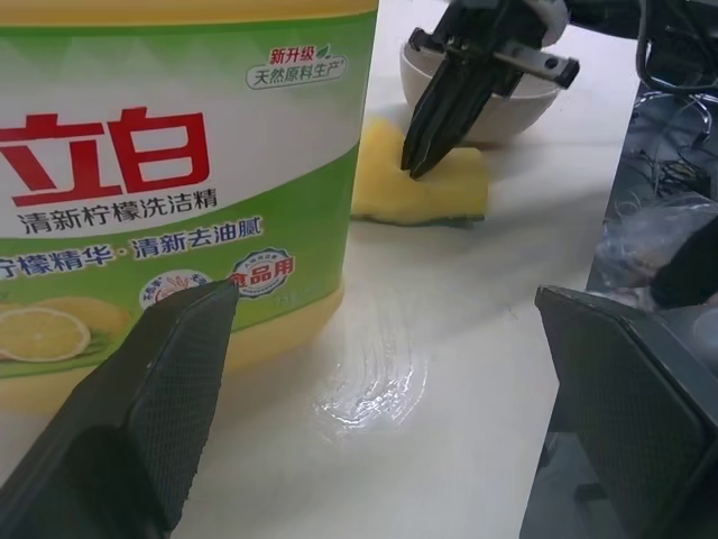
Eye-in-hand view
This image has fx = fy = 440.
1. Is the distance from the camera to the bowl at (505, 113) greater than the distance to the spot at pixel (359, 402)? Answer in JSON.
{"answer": true}
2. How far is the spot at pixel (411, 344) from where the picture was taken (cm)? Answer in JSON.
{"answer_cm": 21.5}
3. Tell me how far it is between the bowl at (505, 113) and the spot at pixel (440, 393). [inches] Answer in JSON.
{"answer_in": 8.6}
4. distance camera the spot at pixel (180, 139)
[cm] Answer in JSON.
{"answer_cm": 9.8}
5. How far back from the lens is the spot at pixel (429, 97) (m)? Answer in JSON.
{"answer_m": 0.266}
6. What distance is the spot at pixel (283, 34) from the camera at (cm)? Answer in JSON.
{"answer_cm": 9.5}
